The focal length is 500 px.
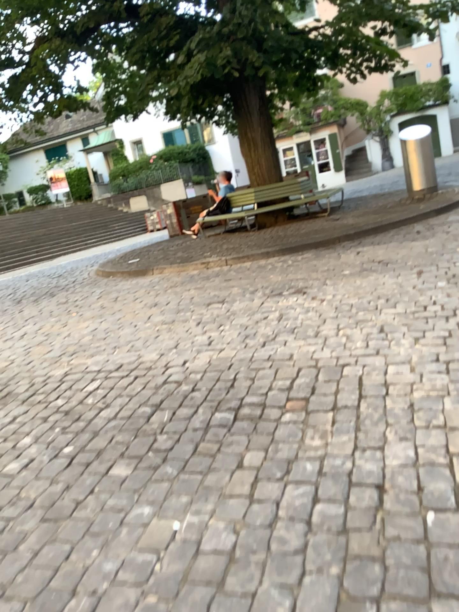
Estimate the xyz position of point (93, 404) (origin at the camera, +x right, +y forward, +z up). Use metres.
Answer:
(-0.84, 3.12, -0.65)

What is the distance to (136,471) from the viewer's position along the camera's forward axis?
229cm

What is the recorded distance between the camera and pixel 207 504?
6.47 feet

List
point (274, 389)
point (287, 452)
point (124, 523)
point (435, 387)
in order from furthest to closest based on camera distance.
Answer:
point (274, 389) → point (435, 387) → point (287, 452) → point (124, 523)

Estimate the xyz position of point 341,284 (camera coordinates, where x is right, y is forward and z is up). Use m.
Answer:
(1.06, 4.66, 0.14)

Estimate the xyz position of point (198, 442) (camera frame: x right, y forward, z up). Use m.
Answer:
(-0.15, 2.45, -0.70)

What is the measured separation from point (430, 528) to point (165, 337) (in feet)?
9.30

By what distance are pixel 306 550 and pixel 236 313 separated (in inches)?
113

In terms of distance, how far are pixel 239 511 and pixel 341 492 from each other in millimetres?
397

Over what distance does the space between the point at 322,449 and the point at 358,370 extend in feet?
2.66

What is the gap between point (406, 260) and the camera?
16.2 ft

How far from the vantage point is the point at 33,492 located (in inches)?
90.0

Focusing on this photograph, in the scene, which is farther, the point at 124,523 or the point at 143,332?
the point at 143,332

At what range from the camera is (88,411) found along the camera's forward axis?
3.03 meters

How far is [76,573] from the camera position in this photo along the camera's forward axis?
5.68 feet

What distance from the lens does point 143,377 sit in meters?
3.39

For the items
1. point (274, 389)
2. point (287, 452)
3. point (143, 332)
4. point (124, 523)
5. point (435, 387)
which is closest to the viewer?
point (124, 523)

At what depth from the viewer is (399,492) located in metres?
1.84

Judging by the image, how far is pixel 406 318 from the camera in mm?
3523

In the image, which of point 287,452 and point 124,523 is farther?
point 287,452

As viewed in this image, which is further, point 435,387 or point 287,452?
point 435,387

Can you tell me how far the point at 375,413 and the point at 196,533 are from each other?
3.44ft

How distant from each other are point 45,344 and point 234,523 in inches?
134
